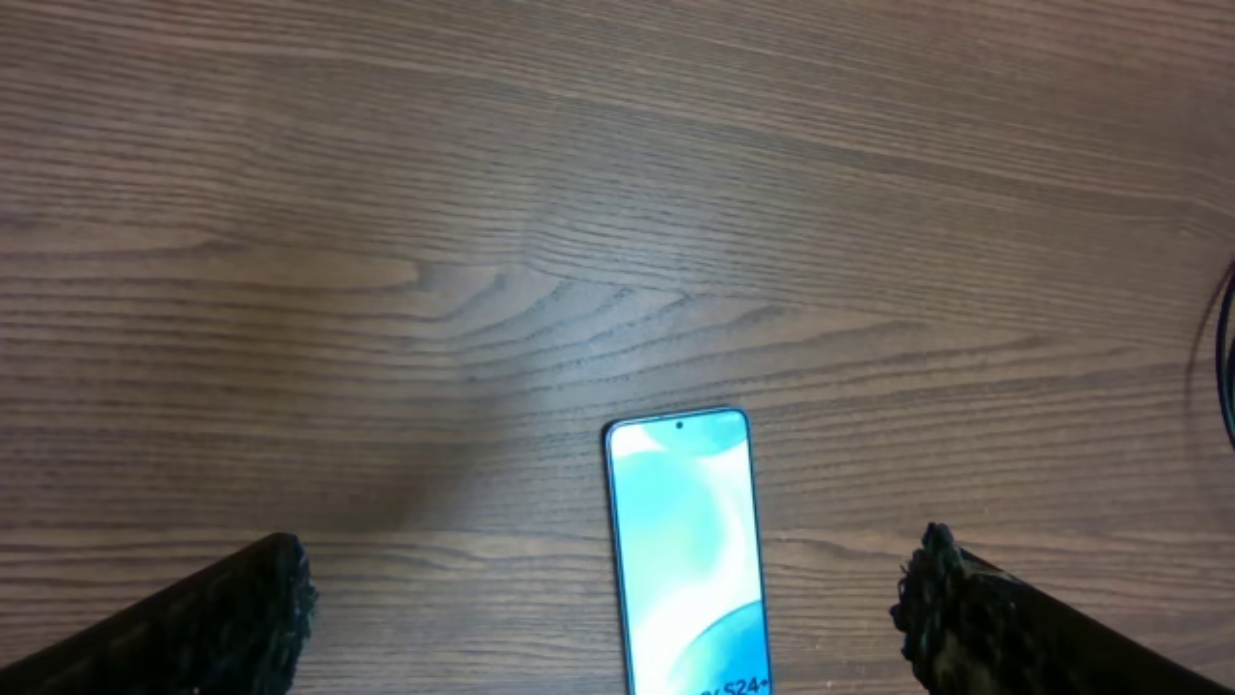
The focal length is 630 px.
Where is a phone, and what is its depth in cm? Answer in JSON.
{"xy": [680, 460], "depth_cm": 30.9}
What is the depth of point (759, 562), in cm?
32.0
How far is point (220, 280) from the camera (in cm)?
26.5
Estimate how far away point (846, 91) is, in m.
0.347
